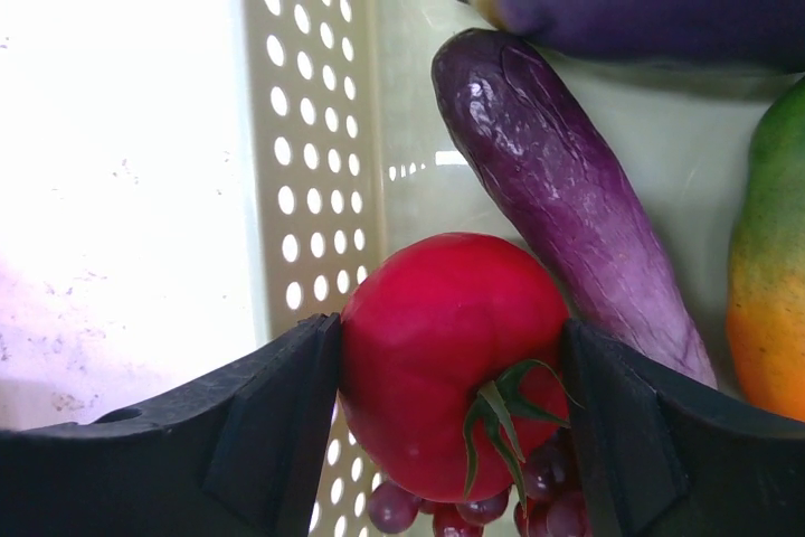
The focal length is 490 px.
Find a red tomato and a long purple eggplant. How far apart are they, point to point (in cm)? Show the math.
Red tomato: pixel (455, 313), depth ≈ 12.5 cm
Long purple eggplant: pixel (531, 144), depth ≈ 15.6 cm
Gap across the image ≈ 5.7 cm
Depth gap = 15.6 - 12.5 = 3.1 cm
Straight-line distance = √(gap across the image² + depth gap²) = √(5.7² + 3.1²) = 6.5 cm
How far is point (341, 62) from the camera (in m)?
0.182
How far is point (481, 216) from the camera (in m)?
0.207
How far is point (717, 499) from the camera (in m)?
0.061
